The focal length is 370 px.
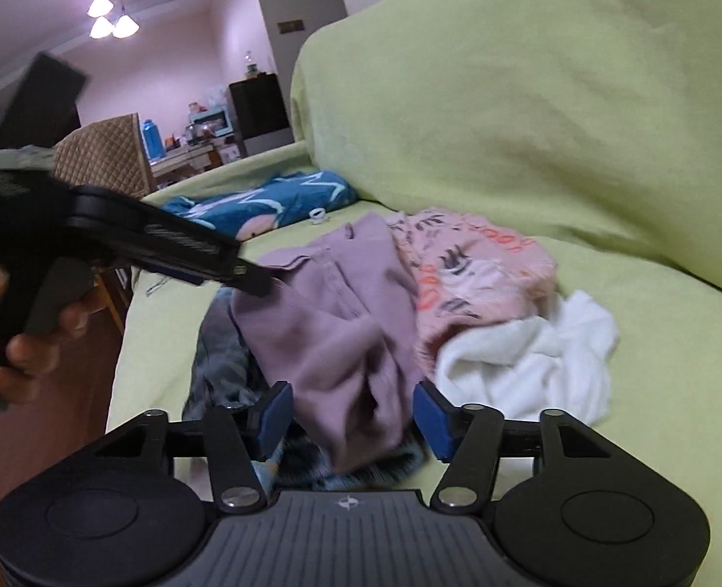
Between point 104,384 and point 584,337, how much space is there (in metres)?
1.615

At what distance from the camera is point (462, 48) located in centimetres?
39.7

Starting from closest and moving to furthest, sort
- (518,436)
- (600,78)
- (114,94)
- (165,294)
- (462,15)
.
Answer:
(518,436) → (600,78) → (462,15) → (165,294) → (114,94)

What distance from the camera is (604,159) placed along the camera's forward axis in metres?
0.301

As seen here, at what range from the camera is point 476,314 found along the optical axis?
0.209m

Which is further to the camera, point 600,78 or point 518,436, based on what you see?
point 600,78

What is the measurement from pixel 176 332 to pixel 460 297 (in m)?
0.325

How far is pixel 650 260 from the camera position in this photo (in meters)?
0.324

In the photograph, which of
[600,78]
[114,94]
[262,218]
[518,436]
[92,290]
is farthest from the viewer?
[114,94]

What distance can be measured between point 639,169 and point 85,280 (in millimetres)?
444

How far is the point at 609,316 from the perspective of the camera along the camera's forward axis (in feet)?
0.791

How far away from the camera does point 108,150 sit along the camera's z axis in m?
1.134

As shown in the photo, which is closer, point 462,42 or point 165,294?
point 462,42

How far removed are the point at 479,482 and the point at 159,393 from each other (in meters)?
0.306

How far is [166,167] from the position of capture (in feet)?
7.205

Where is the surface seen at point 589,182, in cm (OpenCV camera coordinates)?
(25.0, -12.5, 33.2)

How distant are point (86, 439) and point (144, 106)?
11.363ft

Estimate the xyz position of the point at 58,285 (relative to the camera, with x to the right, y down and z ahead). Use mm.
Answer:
(-140, -6, 126)

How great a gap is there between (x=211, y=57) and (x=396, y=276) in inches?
163.04

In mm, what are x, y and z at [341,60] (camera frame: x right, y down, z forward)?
(-38, -478, 638)

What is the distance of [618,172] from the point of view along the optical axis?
29.3 centimetres

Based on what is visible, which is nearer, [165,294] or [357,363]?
[357,363]

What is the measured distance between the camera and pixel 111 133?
111.6cm
